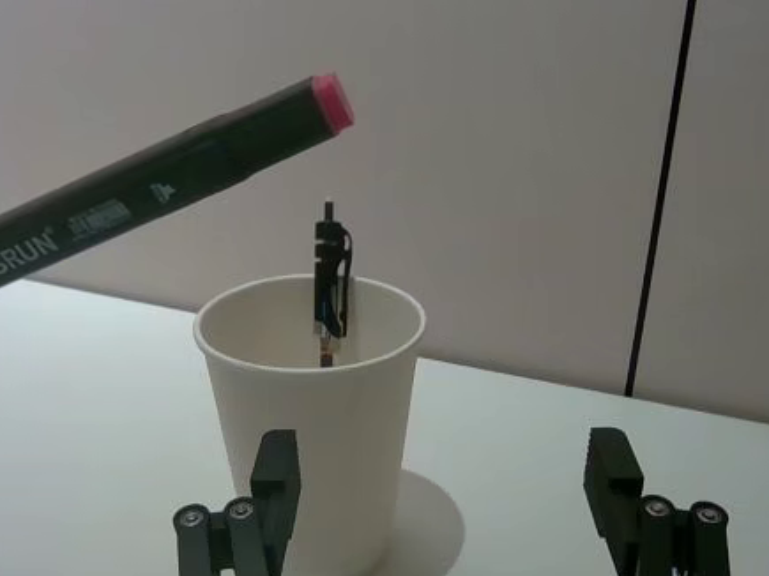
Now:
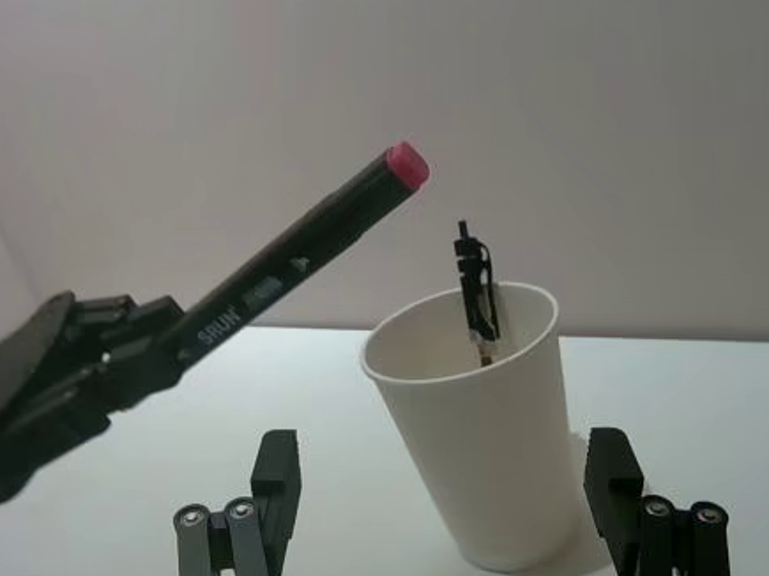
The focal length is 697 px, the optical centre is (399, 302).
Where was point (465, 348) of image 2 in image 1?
[308, 341]
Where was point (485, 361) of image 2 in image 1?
[325, 358]
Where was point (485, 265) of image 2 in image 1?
[345, 255]
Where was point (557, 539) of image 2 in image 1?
[369, 559]
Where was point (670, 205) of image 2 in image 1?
[511, 237]
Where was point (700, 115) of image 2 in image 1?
[558, 157]
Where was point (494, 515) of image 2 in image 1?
[313, 528]
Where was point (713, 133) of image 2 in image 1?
[566, 177]
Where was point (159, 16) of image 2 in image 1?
out of view
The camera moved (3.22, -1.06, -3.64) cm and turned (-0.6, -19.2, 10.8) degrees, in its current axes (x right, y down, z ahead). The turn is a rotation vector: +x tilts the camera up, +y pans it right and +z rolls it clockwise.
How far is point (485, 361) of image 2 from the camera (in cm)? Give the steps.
Match in image 1: (325, 358)
Lens distortion: small
With the camera's turn undone = (325, 358) rotated by (0.6, 19.2, -10.8) degrees = (572, 343)
Parallax in x = 572 - 485 = 87 px
Pixels from centre = 572 - 399 = 173 px
Depth = (focal length * move right - pixels from centre * move ahead) / parallax = (697 * 3.22 - 173 * (-3.64)) / 87 = (2244.34 - (-629.72)) / 87 = 2874.06 / 87 = 33.0 cm
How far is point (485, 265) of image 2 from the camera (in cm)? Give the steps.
Match in image 1: (345, 255)
Lens distortion: small
With the camera's turn undone = (345, 255) rotated by (0.6, 19.2, -10.8) degrees = (572, 235)
Parallax in x = 572 - 485 = 87 px
Pixels from centre = 572 - 399 = 173 px
Depth = (focal length * move right - pixels from centre * move ahead) / parallax = (697 * 3.22 - 173 * (-3.64)) / 87 = (2244.34 - (-629.72)) / 87 = 2874.06 / 87 = 33.0 cm
